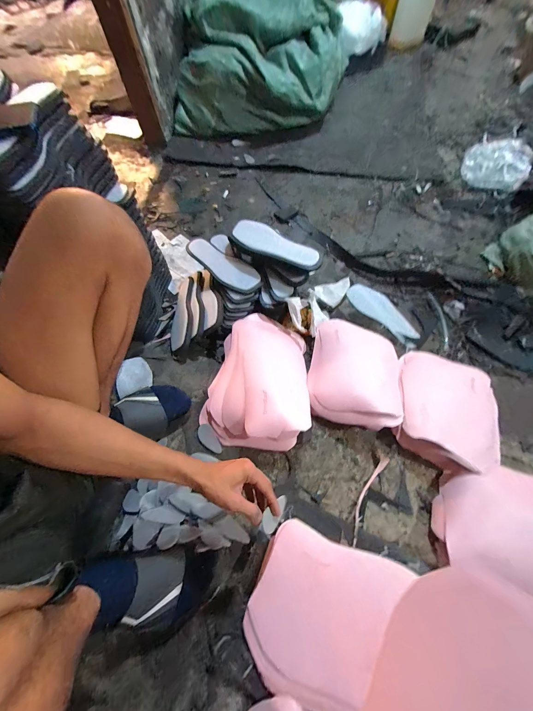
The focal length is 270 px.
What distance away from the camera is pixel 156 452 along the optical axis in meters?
0.381

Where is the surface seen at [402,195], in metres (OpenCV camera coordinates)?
(0.483, -0.568, 0.967)

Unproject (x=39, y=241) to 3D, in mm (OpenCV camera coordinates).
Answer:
(-263, -132, 315)

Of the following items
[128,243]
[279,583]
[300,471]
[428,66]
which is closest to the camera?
[128,243]

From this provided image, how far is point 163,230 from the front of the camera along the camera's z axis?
948 mm

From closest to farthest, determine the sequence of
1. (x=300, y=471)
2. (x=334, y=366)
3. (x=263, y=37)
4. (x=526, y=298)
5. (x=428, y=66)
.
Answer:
(x=300, y=471) → (x=334, y=366) → (x=526, y=298) → (x=263, y=37) → (x=428, y=66)

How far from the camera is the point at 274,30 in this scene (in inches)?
37.63

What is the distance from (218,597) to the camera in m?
0.453

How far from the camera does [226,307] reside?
2.314 feet

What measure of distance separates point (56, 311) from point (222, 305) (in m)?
0.391

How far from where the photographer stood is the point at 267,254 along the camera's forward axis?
69.0cm

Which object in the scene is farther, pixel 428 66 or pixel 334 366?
pixel 428 66

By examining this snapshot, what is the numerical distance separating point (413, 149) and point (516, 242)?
1.970 feet

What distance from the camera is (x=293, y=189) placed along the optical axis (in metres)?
0.990

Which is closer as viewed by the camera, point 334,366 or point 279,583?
point 279,583

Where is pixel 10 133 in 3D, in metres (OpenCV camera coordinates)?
(-0.342, -0.296, 0.363)

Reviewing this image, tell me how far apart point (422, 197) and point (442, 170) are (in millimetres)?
173

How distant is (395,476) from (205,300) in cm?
60.5

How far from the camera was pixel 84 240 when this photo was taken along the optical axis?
32.5 centimetres

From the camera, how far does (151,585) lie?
418mm

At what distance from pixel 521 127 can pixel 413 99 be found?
0.447 meters

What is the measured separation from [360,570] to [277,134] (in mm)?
1454

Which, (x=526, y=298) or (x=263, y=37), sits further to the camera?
(x=263, y=37)
